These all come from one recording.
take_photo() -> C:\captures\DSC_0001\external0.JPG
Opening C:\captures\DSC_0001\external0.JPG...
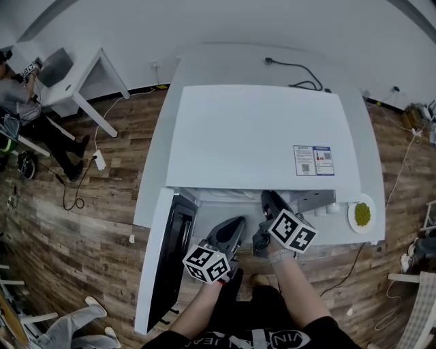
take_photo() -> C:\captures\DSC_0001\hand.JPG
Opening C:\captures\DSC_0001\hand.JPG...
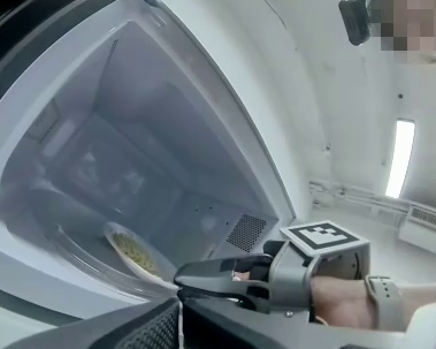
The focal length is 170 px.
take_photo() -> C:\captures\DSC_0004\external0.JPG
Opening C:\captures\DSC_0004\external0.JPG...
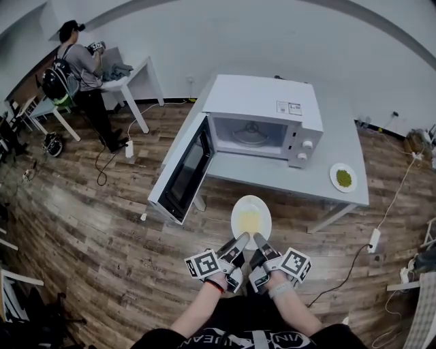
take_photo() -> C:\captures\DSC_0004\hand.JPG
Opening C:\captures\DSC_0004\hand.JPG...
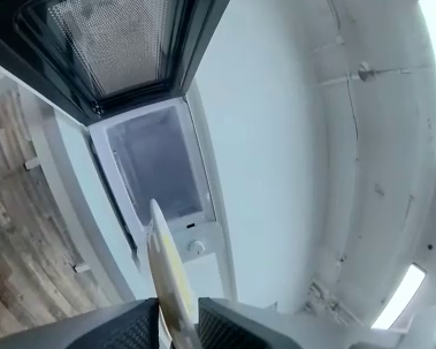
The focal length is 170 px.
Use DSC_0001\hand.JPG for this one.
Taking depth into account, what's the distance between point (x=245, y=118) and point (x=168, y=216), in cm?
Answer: Around 30.1 centimetres.
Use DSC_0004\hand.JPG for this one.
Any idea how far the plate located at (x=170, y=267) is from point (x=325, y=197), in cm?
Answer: Around 289.5 centimetres.
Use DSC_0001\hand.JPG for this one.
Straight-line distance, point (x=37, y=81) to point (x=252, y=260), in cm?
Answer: I get 20.9 centimetres.
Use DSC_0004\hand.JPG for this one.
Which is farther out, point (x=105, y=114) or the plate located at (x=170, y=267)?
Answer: Point (x=105, y=114) is farther.
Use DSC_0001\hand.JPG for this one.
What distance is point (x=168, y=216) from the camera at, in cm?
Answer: 39.4 centimetres, roughly.
